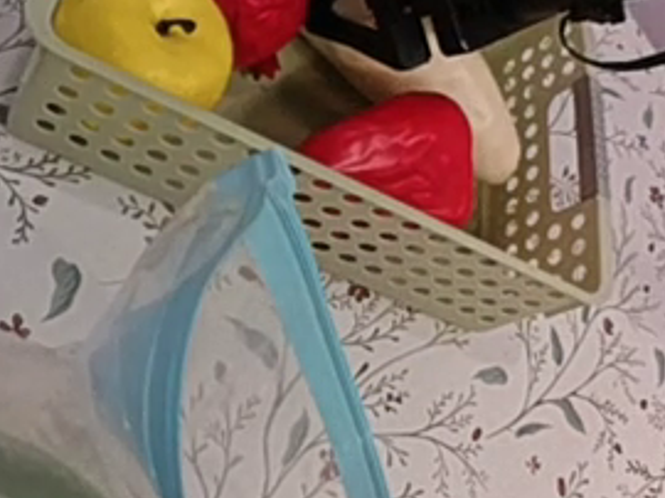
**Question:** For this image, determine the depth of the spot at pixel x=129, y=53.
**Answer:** Maybe 30.7 centimetres.

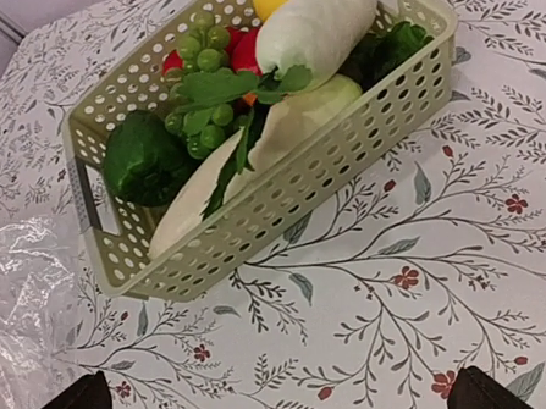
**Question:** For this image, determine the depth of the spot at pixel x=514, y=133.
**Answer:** Maybe 26.5 centimetres.

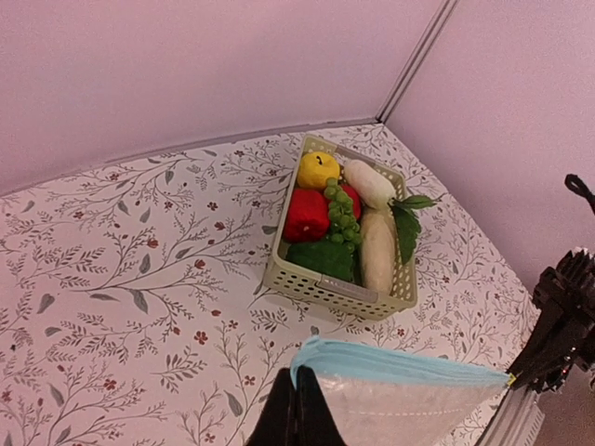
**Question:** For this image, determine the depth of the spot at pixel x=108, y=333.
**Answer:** Maybe 32.0 centimetres.

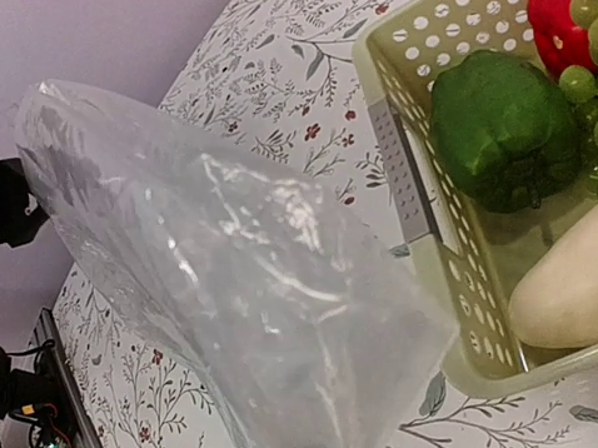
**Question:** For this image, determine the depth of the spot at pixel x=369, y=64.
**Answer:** Maybe 21.7 centimetres.

